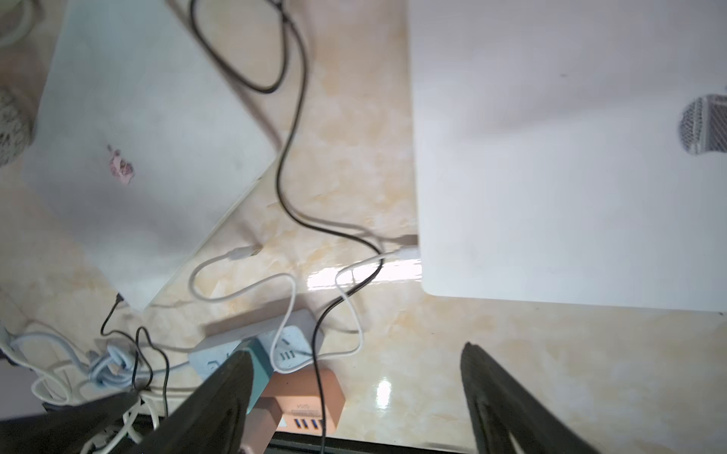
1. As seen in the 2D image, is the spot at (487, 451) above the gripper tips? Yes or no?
No.
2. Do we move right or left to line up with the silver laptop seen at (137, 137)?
Left.
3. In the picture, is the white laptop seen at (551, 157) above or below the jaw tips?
Above.
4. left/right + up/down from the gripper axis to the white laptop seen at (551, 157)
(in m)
0.124 m right; 0.049 m up.
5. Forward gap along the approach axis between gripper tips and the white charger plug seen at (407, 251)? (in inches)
4.8 in.
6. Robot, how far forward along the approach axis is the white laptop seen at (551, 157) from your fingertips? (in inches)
4.0 in.
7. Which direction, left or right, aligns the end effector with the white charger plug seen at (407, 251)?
Right.
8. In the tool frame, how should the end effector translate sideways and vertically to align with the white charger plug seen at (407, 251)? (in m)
0.043 m right; 0.031 m down.
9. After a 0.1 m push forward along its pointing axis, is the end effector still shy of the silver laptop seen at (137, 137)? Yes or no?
Yes.
